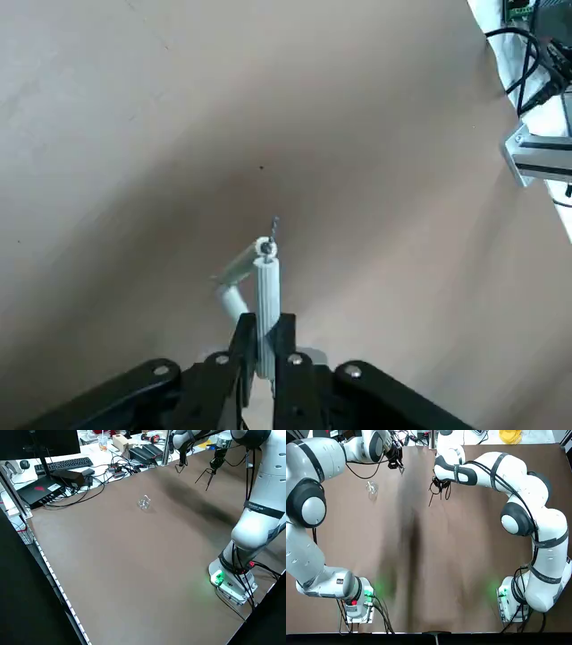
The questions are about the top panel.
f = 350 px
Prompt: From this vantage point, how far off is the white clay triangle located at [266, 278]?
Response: The camera sees the white clay triangle located at [266, 278] at a depth of 14.2 cm.

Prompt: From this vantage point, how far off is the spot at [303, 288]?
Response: The camera sees the spot at [303, 288] at a depth of 41.3 cm.

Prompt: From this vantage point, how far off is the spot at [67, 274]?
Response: The camera sees the spot at [67, 274] at a depth of 32.5 cm.

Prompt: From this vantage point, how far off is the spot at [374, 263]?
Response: The camera sees the spot at [374, 263] at a depth of 43.7 cm.

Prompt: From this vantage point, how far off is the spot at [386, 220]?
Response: The camera sees the spot at [386, 220] at a depth of 42.6 cm.

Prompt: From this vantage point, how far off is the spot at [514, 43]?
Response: The camera sees the spot at [514, 43] at a depth of 41.5 cm.

